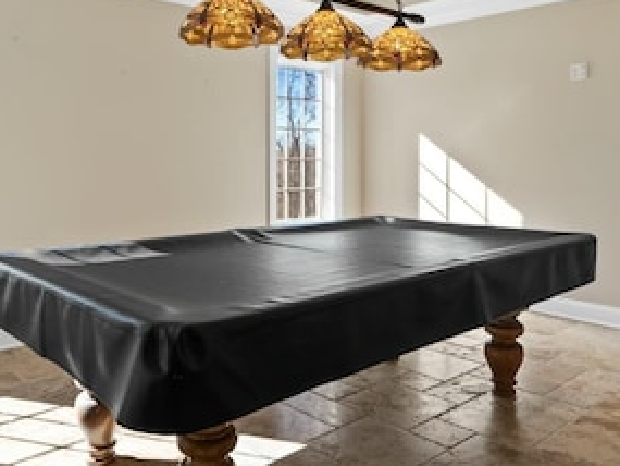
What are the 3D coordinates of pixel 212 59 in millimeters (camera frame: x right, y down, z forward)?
(-797, -1408, 4803)

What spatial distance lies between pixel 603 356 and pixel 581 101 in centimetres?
182

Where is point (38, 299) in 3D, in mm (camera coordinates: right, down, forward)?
(-871, 204, 1967)

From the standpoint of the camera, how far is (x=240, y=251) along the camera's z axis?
2961 millimetres

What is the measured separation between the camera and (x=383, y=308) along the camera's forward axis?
78.1 inches

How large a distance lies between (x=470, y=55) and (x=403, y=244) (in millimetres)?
2723

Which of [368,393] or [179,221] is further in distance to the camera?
[179,221]

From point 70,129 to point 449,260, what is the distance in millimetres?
2805

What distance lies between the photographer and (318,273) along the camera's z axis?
2380 mm

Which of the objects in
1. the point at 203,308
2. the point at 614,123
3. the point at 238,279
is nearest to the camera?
the point at 203,308

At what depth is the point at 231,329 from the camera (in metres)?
1.58

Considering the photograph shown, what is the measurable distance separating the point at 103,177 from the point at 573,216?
345cm

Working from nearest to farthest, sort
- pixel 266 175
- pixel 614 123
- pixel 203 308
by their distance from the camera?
pixel 203 308, pixel 614 123, pixel 266 175

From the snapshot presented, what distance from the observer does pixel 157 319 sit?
1.56 m

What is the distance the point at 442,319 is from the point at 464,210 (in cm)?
332

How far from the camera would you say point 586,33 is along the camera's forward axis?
451 centimetres

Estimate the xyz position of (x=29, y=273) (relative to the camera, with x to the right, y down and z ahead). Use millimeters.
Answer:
(-964, 130, 2096)

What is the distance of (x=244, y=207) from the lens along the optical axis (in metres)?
5.20

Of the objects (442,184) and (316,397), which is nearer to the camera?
(316,397)

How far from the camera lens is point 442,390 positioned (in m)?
3.43

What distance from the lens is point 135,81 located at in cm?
437

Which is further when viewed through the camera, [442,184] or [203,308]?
[442,184]

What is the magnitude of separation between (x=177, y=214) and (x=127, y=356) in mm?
3287
